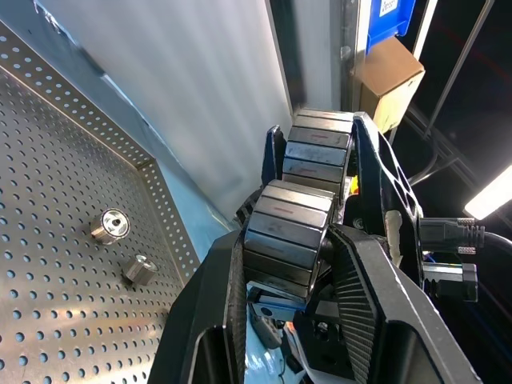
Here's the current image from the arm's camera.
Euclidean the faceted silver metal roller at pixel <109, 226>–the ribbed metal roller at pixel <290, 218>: 31.8 cm
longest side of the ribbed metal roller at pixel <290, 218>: 3.4 cm
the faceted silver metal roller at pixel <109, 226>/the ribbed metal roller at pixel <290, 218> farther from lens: The faceted silver metal roller
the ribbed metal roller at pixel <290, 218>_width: 2.2 cm
